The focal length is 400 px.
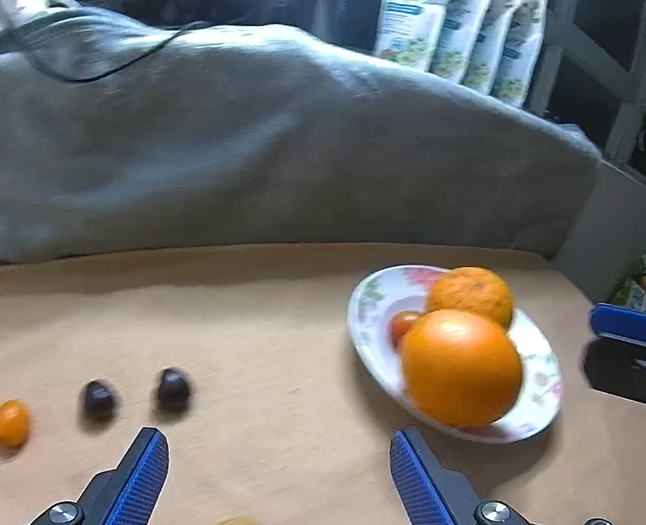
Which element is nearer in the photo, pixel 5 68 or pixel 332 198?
pixel 5 68

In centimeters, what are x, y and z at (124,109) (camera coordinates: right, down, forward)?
(-13.5, -11.5, 24.0)

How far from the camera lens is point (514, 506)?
193 millimetres

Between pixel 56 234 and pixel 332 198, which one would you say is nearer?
pixel 56 234

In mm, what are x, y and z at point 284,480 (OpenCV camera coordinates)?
(-19, 116, 188)

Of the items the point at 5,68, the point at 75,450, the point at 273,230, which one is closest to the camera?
the point at 75,450

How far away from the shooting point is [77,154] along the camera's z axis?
23.8 centimetres

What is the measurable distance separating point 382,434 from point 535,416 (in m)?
0.114

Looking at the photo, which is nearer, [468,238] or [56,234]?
[56,234]

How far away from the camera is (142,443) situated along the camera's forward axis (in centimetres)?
9.4

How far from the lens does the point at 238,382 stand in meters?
0.238

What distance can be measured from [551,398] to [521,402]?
0.97 inches

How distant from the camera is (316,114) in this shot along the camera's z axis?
29.2 cm

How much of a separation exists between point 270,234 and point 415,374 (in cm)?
18.3

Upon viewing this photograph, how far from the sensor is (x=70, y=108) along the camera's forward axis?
0.724 ft

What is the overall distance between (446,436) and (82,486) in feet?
0.736

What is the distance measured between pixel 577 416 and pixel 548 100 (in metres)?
1.442

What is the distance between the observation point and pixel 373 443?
0.726ft

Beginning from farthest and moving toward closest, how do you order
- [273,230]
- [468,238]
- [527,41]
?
[527,41] → [468,238] → [273,230]

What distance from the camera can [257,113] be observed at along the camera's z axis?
0.913 ft

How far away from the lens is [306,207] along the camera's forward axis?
0.332 meters

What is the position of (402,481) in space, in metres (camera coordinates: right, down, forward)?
(0.024, 0.060, 0.097)

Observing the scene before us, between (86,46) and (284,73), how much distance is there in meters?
0.146
